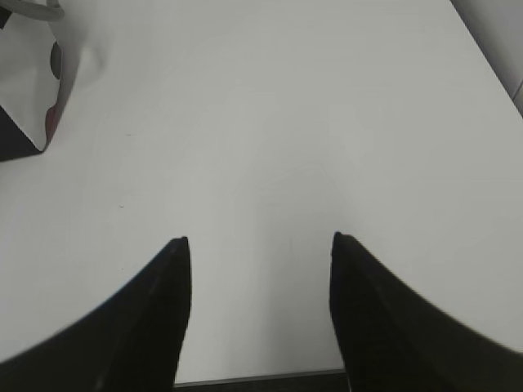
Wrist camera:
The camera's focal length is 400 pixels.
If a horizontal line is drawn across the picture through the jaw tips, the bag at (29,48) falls above it.
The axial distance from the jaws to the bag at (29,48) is 36.4 cm.
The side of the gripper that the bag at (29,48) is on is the left.
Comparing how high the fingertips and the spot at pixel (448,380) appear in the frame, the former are higher.
